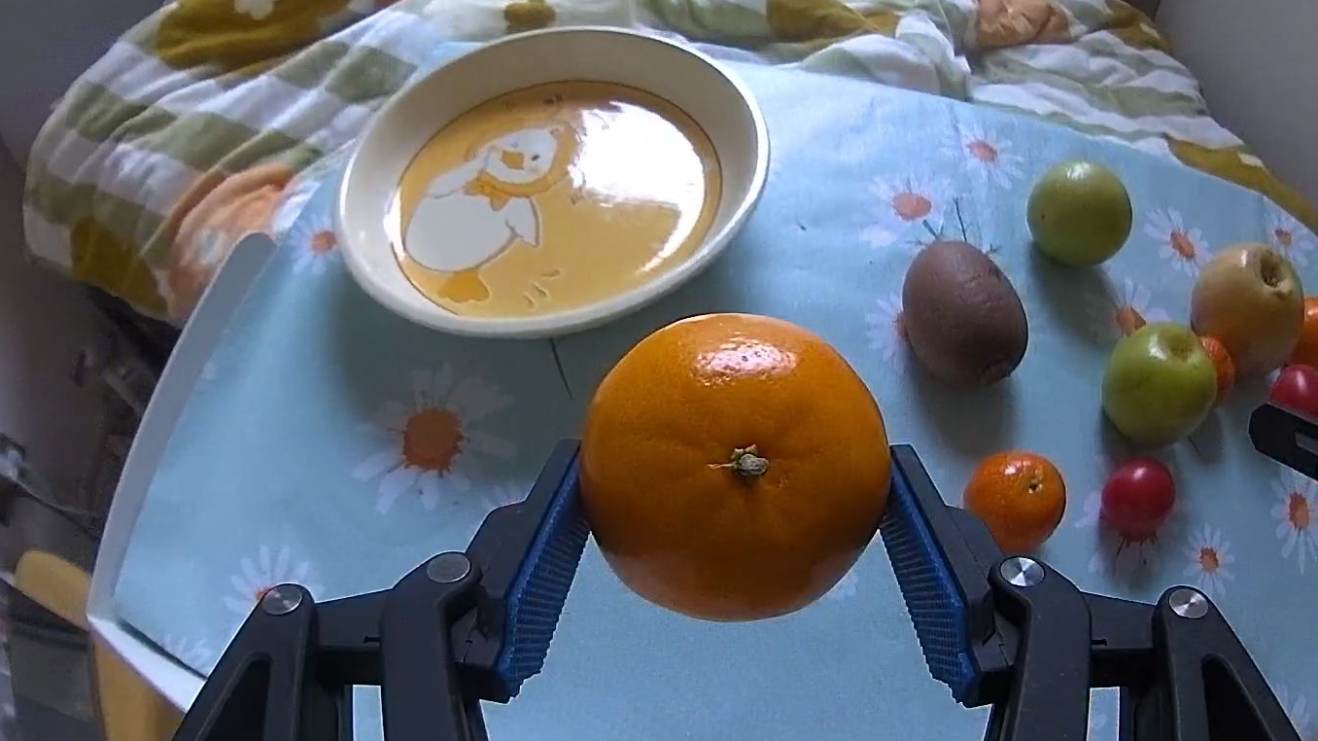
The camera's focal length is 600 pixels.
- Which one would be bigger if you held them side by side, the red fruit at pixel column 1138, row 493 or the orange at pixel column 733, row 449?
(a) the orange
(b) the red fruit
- a
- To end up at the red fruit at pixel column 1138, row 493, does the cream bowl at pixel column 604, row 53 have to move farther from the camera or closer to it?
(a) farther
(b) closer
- b
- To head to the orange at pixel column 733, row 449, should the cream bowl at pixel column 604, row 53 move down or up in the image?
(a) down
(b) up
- a
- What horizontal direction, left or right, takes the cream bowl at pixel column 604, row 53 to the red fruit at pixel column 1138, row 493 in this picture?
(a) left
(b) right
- b
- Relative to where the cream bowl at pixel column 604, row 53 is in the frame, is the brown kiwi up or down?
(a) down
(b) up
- a
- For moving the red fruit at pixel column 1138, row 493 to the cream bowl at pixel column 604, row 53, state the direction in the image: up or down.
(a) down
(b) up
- b
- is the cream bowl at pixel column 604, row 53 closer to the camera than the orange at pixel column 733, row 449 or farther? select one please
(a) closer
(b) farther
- b
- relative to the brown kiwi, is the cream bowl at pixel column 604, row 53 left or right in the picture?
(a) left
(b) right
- a
